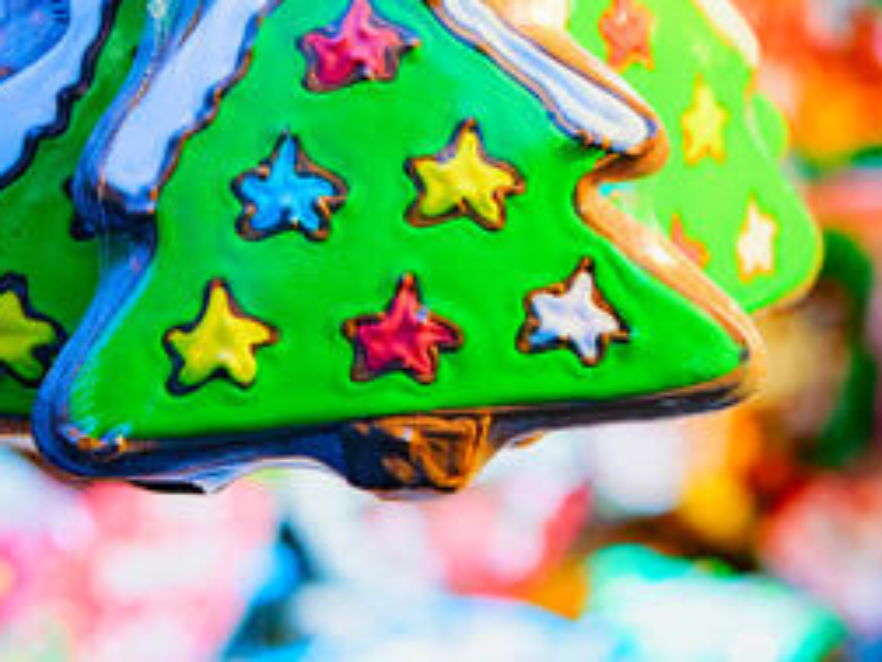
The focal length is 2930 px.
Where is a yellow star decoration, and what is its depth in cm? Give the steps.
Location: (463, 183)
Opposite edges: (418, 187), (523, 180)
Size in pixels = √((523 − 418)² + (187 − 180)²) = 105 px
Real size ≈ 1.5 cm
Distance from the camera = focal length × real size / size in pixels = 2930 × 1.5 / 105 = 41.9 cm
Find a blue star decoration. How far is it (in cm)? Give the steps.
Location: (288, 194)
Opposite edges: (243, 201), (344, 187)
Size in pixels = √((344 − 243)² + (201 − 187)²) = 102 px
Real size ≈ 1.4 cm
Distance from the camera = focal length × real size / size in pixels = 2930 × 1.4 / 102 = 40.2 cm
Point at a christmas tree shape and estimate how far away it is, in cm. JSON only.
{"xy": [369, 187], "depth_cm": 41.3}
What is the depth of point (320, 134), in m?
0.415
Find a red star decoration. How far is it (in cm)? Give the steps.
Location: (400, 338)
Opposite edges: (355, 359), (449, 323)
Size in pixels = √((449 − 355)² + (359 − 323)²) = 101 px
Real size ≈ 1.4 cm
Distance from the camera = focal length × real size / size in pixels = 2930 × 1.4 / 101 = 40.6 cm
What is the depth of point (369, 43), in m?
0.415
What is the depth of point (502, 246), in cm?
41.6
